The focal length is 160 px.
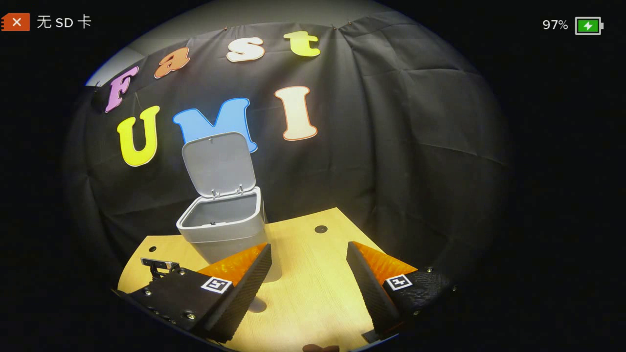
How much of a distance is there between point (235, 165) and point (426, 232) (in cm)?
90.9

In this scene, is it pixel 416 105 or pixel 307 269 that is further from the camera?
pixel 416 105

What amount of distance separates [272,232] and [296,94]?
730 millimetres

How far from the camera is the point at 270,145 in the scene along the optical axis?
67.3 cm

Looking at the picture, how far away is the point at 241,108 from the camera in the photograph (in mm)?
562

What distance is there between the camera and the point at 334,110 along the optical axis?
70.7 cm

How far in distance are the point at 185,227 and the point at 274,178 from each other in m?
0.513

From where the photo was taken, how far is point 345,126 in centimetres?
73.7

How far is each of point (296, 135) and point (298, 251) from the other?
1.853 feet

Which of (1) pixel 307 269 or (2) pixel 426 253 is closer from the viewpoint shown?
(1) pixel 307 269

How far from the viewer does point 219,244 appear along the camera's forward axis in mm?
272

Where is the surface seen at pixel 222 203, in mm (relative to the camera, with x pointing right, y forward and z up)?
(-276, 421, -82)

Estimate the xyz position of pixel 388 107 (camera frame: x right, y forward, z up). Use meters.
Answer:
(0.362, 0.607, 0.389)

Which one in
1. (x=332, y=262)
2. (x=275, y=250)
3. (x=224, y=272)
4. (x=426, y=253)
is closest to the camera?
(x=224, y=272)

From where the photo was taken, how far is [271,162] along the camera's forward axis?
69.8 cm

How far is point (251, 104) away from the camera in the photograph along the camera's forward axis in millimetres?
574

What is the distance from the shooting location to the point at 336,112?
2.327 ft

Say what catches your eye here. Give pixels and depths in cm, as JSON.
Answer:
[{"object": "bin", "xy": [223, 230], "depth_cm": 26.4}]
